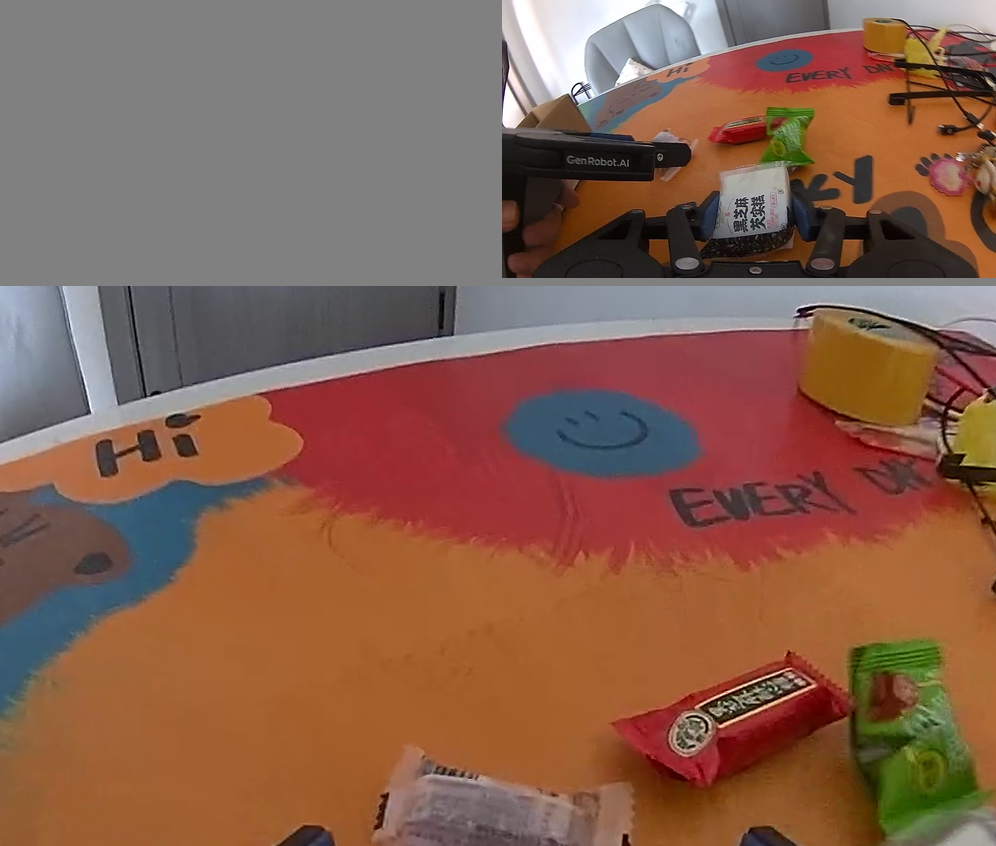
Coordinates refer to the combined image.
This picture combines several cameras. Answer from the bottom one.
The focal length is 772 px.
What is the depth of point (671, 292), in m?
1.132
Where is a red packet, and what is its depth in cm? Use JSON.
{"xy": [733, 720], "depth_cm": 20.9}
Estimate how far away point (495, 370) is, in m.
0.412
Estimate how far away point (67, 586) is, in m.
0.256
